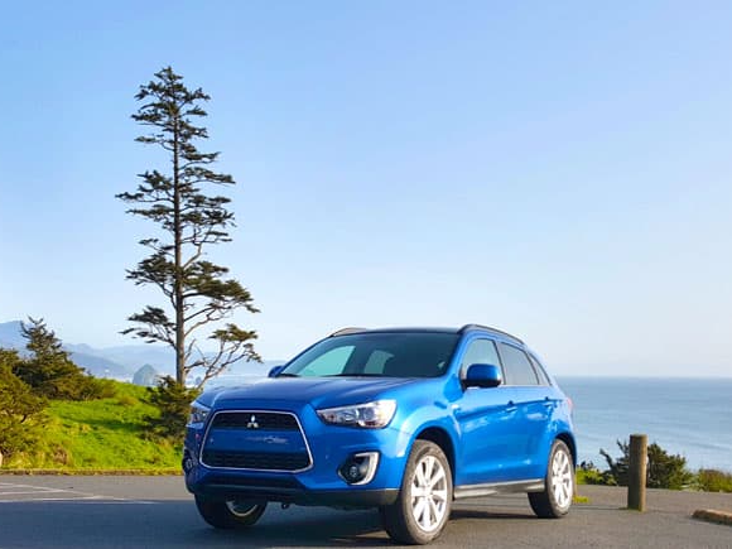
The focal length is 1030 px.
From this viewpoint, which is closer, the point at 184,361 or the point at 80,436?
the point at 80,436

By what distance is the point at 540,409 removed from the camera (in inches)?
454

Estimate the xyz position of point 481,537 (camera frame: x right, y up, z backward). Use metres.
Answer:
(1.12, -2.55, -10.04)

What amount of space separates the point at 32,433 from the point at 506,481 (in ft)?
79.4

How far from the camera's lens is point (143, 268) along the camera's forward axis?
47.0 metres

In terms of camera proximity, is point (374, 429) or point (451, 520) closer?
point (374, 429)

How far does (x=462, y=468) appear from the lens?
9686 mm

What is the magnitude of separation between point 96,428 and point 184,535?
3136 cm

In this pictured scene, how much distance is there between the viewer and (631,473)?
46.1 feet

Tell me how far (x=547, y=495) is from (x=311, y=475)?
13.7ft

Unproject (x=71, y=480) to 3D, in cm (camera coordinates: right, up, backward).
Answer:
(-507, -354, -1755)

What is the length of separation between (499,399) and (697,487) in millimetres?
19097

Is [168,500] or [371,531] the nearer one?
[371,531]

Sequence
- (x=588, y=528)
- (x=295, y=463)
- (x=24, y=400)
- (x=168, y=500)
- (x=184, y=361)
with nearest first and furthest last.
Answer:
(x=295, y=463) → (x=588, y=528) → (x=168, y=500) → (x=24, y=400) → (x=184, y=361)

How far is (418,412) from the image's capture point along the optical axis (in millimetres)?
9032

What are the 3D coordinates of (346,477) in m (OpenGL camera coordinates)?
(-0.16, -1.68, -8.50)

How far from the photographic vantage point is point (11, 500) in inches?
505

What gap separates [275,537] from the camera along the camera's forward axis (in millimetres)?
9519

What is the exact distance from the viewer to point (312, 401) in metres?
8.62

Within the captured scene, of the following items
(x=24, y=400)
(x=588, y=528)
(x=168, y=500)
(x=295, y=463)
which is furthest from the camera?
(x=24, y=400)

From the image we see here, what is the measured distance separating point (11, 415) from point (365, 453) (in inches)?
1015

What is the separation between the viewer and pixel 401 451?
8.73 meters

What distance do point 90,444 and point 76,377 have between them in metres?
5.97
